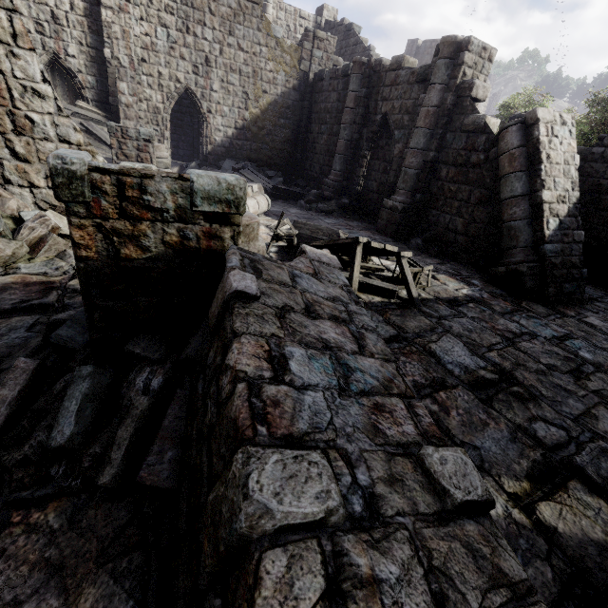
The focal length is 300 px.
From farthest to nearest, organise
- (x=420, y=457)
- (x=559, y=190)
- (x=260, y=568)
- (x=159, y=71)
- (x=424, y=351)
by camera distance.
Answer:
(x=159, y=71), (x=559, y=190), (x=424, y=351), (x=420, y=457), (x=260, y=568)

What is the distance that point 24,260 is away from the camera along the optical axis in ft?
16.8

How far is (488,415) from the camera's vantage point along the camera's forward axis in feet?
11.9

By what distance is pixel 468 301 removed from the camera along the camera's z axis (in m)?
6.73

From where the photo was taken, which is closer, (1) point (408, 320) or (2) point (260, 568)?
(2) point (260, 568)

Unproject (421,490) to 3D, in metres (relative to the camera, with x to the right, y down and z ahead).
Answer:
(0.56, 0.89, 1.46)

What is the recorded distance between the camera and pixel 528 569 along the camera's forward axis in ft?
7.38

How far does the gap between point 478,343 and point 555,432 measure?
179 centimetres

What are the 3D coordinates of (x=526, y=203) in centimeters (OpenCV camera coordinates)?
(566, -255, 773)

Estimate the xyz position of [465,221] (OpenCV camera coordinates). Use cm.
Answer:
(507, -259, 958)

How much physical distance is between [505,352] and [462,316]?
1.13 m

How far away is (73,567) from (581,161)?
15824 mm

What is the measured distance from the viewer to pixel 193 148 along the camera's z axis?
78.0 feet

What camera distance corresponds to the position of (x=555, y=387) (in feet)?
14.4

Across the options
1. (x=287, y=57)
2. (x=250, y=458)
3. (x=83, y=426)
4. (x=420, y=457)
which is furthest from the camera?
(x=287, y=57)

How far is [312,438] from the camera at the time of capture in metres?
1.40

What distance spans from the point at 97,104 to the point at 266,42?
8509 millimetres

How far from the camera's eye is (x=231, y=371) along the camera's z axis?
1638mm

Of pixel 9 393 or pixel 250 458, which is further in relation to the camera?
pixel 9 393

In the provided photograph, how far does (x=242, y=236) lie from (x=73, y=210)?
139 cm

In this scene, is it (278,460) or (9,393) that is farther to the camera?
(9,393)

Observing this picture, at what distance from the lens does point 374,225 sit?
42.7 ft

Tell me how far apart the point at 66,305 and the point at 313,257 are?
3.54 metres
